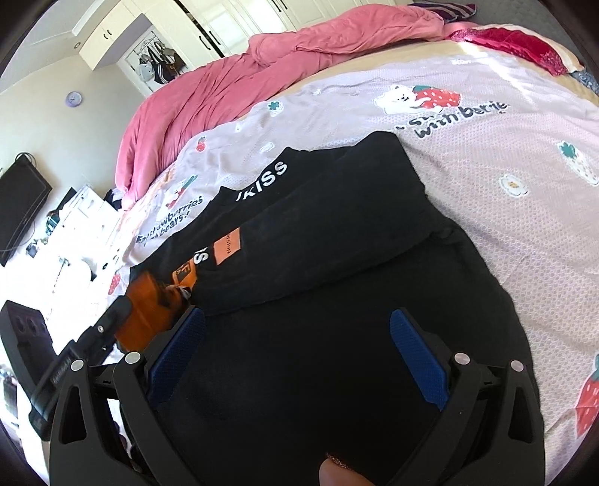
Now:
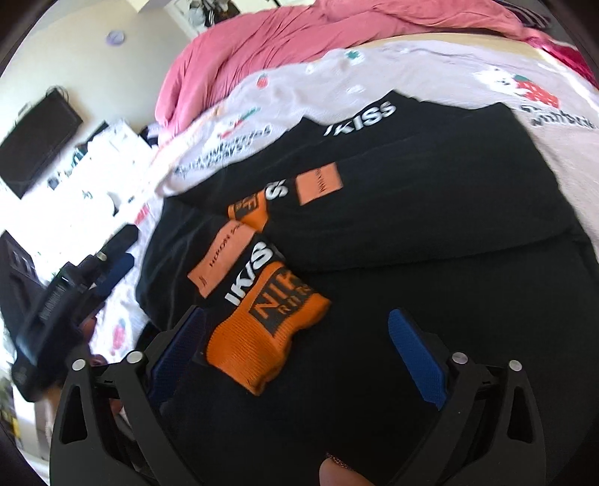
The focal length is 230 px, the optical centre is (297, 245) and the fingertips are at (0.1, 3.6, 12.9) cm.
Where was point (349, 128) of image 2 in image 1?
[253, 192]
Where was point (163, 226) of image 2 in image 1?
[131, 292]
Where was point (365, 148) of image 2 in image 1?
[261, 209]
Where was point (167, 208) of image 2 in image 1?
[133, 276]
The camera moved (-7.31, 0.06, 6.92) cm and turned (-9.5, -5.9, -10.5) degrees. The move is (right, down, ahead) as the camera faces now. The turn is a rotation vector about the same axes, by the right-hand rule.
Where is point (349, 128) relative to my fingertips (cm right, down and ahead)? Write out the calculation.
Match in image 1: (253, 192)
Lens distortion: too large to triangulate
Depth: about 24.4 cm
Right of the camera: about 6.2 cm
Down from the camera: about -14.0 cm
Offset = (right, down, depth) - fingertips = (6.2, -14.0, 24.4) - (0.1, 3.6, 12.9) = (6.1, -17.6, 11.5) cm
Between the fingers? no
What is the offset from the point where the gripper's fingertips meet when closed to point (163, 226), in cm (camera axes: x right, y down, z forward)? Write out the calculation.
Match in image 1: (131, 292)
Lens distortion: too large to triangulate
Depth: about 27.1 cm
Right of the camera: about -18.0 cm
Down from the camera: about -2.6 cm
Offset = (right, down, depth) - fingertips = (-18.0, -2.6, 27.1) - (0.1, 3.6, 12.9) = (-18.1, -6.2, 14.2) cm
Between the fingers? no
